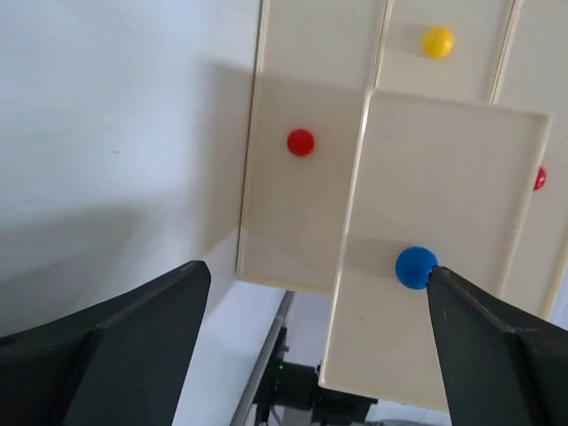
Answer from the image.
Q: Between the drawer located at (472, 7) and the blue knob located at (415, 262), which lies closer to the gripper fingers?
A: The blue knob
